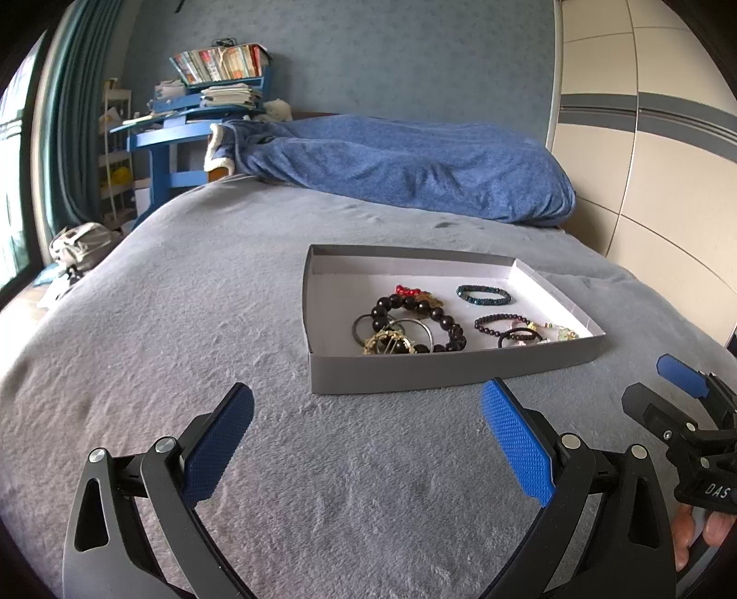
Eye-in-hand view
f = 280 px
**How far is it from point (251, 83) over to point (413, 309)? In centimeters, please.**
Looks like 163.0 cm.

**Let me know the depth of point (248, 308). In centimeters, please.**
Around 25.1 cm.

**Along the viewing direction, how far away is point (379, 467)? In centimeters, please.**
I'd estimate 13.7 cm.

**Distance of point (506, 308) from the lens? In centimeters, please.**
Somewhere near 30.9 cm.

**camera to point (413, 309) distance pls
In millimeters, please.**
Somewhere near 277 mm.

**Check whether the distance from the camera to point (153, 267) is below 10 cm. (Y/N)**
N.

